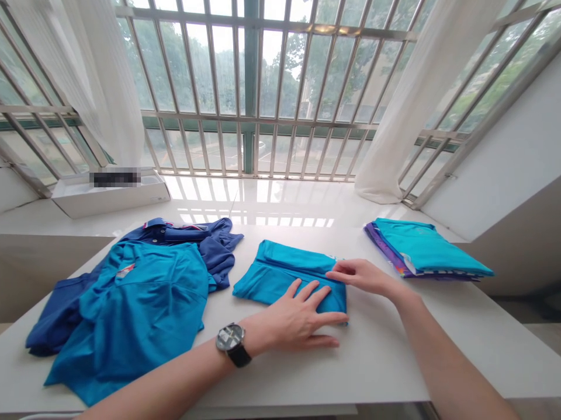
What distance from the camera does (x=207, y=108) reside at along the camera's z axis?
0.878 m

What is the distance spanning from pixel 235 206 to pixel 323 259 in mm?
1089

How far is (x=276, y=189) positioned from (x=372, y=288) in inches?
40.00

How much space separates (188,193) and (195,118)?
2.133ft

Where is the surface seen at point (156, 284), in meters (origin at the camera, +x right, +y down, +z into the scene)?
(-0.225, 0.177, 0.317)

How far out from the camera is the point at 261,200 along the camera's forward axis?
4.356ft

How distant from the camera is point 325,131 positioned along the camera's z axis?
99.6 centimetres

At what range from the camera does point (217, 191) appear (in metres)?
1.267

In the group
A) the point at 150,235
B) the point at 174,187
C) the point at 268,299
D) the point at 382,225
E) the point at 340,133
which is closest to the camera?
the point at 268,299

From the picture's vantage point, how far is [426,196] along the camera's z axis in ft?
2.931

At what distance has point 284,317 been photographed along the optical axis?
289 millimetres

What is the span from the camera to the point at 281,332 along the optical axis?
26.7cm

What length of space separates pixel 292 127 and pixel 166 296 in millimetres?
1056

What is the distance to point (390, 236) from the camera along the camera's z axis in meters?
0.501

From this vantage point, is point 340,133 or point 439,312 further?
point 340,133

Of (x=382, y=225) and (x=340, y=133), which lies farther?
(x=340, y=133)

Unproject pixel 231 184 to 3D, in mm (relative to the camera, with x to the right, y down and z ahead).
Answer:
(-340, -232, 1214)

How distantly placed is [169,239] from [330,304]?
1.415ft

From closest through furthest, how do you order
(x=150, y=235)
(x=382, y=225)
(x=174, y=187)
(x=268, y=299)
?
1. (x=268, y=299)
2. (x=150, y=235)
3. (x=382, y=225)
4. (x=174, y=187)

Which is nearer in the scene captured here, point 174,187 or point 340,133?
point 340,133

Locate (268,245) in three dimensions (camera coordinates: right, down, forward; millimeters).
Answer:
(-34, 126, 483)

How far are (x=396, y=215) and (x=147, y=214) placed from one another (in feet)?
4.148

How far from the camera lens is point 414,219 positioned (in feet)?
3.054
